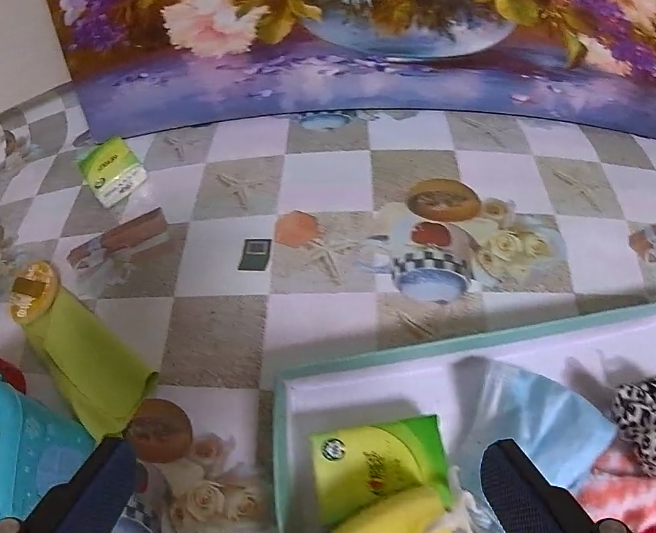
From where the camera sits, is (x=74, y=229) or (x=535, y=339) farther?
(x=74, y=229)

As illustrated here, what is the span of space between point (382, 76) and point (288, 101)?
0.083 m

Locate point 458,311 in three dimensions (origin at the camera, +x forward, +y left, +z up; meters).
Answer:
(0.239, -0.078, -0.026)

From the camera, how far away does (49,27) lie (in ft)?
1.130

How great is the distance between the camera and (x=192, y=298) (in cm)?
26.2

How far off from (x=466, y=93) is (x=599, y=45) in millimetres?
137

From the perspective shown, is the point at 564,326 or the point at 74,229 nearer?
the point at 564,326

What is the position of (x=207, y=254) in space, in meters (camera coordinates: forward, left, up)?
(0.278, 0.083, 0.009)

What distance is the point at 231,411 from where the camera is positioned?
221mm

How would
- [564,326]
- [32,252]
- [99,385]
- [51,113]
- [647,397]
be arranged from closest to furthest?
1. [647,397]
2. [564,326]
3. [99,385]
4. [32,252]
5. [51,113]

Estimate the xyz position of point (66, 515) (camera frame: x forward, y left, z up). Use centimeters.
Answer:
(5.9, 5.1, -4.7)

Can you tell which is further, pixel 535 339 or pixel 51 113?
pixel 51 113

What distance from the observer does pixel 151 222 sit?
0.301 m

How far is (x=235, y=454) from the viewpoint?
208mm

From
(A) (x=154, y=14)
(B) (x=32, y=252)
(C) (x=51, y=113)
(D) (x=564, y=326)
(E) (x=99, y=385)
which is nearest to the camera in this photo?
(D) (x=564, y=326)

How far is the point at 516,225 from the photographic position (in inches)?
10.47

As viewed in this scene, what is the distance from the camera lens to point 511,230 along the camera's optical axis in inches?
10.40

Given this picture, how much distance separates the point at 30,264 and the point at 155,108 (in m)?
0.181

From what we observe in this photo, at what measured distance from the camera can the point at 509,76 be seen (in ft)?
0.997

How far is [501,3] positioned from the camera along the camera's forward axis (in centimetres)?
26.3

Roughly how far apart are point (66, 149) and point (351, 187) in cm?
32.4

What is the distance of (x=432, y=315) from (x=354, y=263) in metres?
0.059

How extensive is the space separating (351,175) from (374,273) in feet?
0.275
